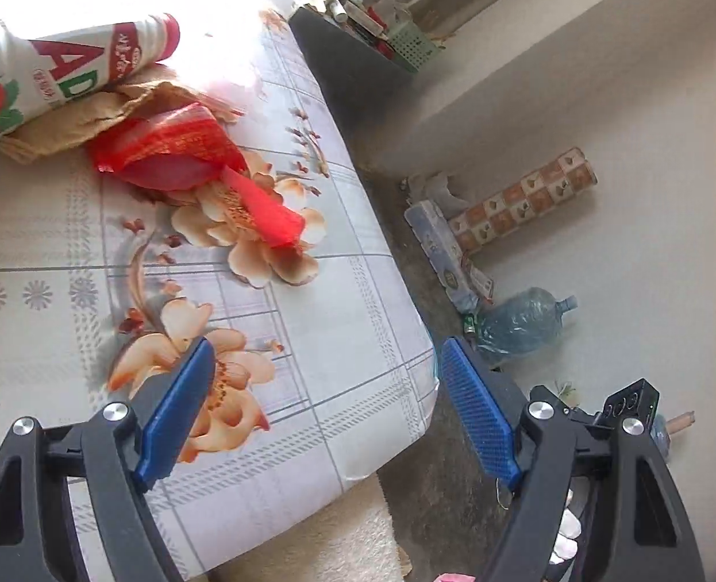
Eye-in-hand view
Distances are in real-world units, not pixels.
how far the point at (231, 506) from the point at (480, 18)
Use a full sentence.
The distance of the point at (231, 506) from the point at (480, 18) is about 154.2 centimeters.
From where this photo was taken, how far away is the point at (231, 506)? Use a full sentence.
In camera coordinates, the point at (231, 506) has a depth of 14.3 centimeters.
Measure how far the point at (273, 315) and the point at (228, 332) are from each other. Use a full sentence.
The vector from the point at (273, 315) to the point at (228, 332) has a length of 3.4 centimeters.
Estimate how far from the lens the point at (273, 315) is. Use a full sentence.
Seen from the camera, the point at (273, 315) lies at a depth of 20.9 centimeters.
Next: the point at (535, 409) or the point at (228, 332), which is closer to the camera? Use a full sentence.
Of the point at (535, 409) and the point at (228, 332), the lower depth value goes to the point at (535, 409).
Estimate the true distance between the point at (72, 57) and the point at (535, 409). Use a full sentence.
The actual distance between the point at (72, 57) and the point at (535, 409) is close to 23.3 centimeters.
